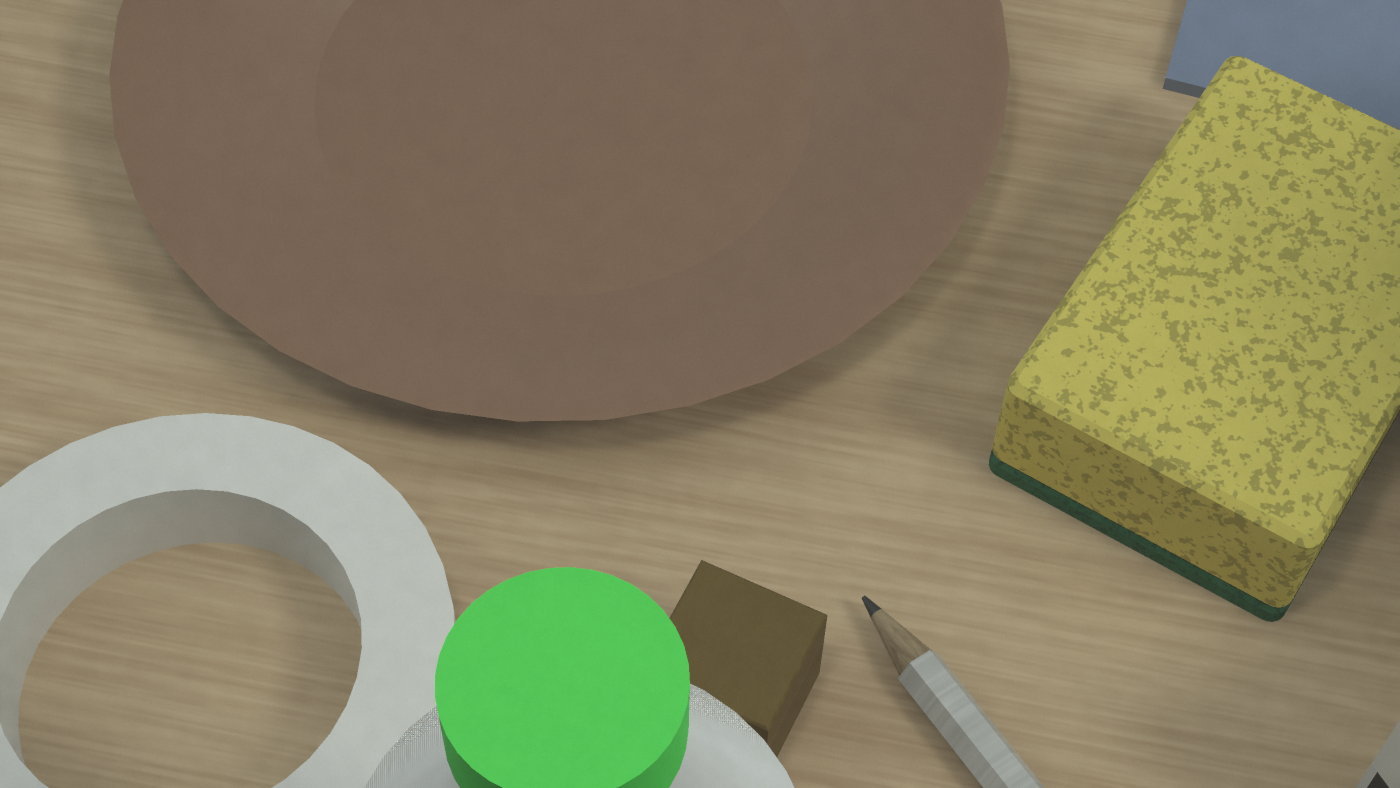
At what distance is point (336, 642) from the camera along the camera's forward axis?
0.51 meters

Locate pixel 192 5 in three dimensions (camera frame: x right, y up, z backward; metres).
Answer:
(-0.127, 0.097, -0.583)

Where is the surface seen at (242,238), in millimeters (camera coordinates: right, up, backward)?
(-107, 37, -547)

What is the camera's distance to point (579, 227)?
1.853 ft

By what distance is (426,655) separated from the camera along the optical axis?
1.580 feet

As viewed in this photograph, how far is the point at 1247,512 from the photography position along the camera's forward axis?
48.9 cm

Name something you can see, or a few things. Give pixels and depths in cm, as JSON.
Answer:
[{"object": "sponge", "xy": [1226, 344], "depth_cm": 51.0}]

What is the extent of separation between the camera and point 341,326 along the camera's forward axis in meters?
0.53

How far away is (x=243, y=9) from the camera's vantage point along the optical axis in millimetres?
589

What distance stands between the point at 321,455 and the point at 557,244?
8.9 centimetres

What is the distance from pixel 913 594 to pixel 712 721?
20.5 centimetres

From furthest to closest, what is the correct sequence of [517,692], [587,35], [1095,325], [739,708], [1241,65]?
[587,35] → [1241,65] → [1095,325] → [739,708] → [517,692]

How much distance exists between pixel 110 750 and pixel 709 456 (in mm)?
147

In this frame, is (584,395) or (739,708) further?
(584,395)

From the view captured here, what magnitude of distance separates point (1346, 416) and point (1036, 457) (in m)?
0.07

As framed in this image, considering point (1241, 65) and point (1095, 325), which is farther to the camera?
point (1241, 65)

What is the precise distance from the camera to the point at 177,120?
563 mm

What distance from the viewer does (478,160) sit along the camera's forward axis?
22.65 inches
